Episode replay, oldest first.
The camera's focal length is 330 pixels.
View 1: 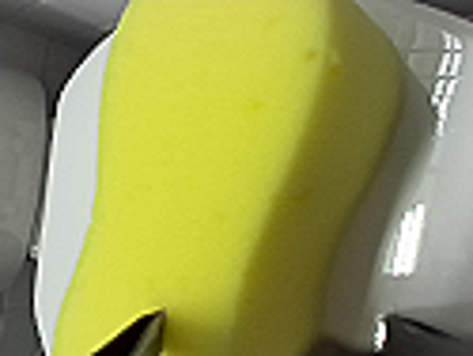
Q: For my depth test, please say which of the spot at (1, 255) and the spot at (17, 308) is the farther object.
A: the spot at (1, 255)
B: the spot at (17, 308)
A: B
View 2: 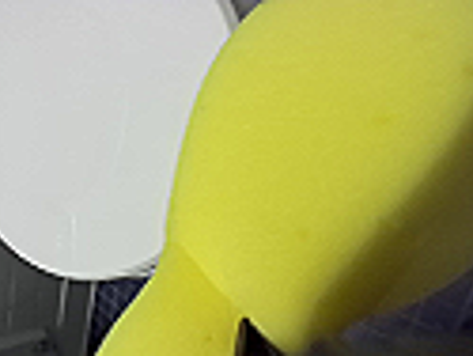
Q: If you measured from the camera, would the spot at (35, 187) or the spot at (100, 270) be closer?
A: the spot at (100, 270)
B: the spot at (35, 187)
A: A
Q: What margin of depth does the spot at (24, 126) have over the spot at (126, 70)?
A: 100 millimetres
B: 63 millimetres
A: A
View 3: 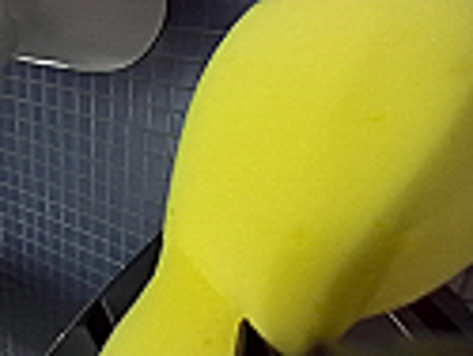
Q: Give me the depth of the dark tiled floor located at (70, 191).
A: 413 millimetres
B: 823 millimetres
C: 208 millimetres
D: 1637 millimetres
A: B
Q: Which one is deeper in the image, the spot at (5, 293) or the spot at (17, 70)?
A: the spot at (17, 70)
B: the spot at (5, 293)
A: B
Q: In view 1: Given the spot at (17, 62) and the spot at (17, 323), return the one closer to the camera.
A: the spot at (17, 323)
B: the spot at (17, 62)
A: B
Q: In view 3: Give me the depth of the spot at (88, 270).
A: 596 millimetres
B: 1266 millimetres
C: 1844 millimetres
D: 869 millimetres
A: D
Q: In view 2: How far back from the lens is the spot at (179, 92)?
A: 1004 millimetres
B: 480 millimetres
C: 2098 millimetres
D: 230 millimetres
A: D
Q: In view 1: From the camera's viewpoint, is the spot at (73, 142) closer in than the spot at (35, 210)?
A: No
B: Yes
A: B
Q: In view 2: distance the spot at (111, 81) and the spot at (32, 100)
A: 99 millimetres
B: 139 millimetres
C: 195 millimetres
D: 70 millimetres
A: B
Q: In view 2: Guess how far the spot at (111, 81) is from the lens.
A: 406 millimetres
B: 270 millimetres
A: B
